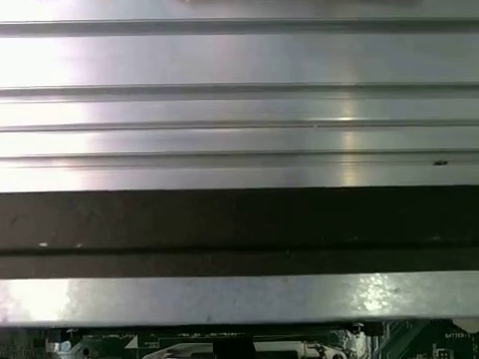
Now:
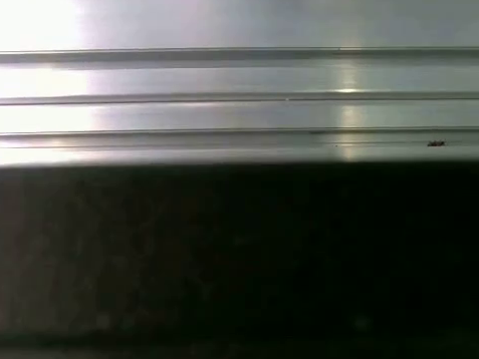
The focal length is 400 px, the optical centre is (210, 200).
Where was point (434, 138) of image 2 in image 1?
[438, 158]
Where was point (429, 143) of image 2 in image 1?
[433, 163]
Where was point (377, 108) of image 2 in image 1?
[390, 133]
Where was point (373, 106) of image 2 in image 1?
[386, 132]
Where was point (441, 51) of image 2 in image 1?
[443, 86]
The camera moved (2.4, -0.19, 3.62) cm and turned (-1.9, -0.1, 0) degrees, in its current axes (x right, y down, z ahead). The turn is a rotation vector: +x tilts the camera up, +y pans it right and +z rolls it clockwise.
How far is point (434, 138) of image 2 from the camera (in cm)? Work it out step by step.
Match in image 1: (438, 158)
Lens distortion: small
Corrected for the turn = (438, 158) rotated by (1.9, 0.1, 0) degrees = (440, 144)
Disparity in x = 440 - 434 = 6 px, too small to triangulate
Depth by eye ~ 20.4 cm
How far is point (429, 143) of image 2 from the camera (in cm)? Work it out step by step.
Match in image 1: (433, 163)
Lens distortion: small
Corrected for the turn = (433, 163) rotated by (1.9, 0.1, 0) degrees = (435, 150)
Disparity in y = 150 - 143 = 7 px, too small to triangulate
Depth by eye ~ 20.4 cm
